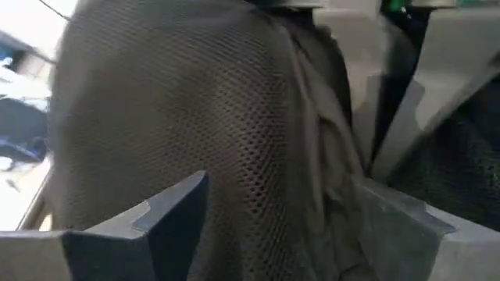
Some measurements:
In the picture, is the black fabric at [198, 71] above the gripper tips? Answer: Yes.
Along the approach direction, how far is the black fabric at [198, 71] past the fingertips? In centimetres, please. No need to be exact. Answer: Roughly 3 centimetres ahead of the tips.
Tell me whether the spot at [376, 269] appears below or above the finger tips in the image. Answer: The spot at [376, 269] appears below the finger tips in the image.
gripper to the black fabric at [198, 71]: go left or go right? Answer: Left, as far as I can tell.
